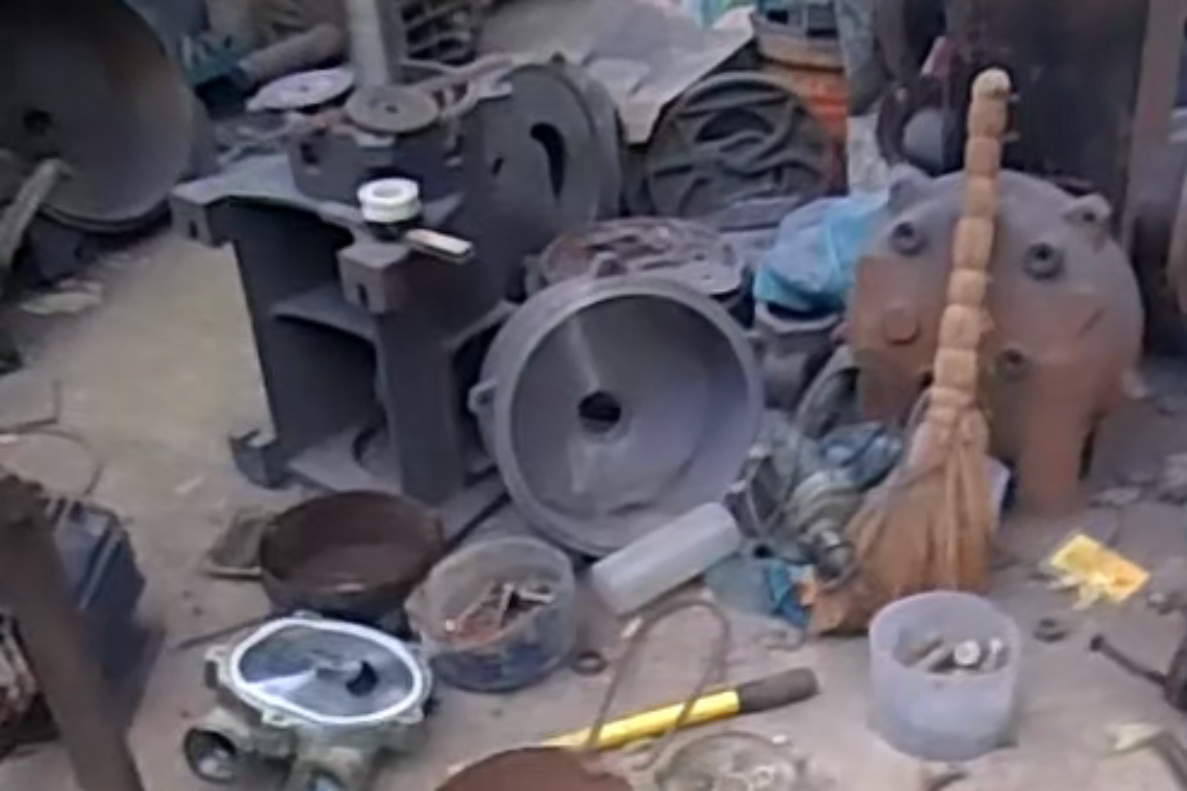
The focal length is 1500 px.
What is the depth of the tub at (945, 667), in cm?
146.0
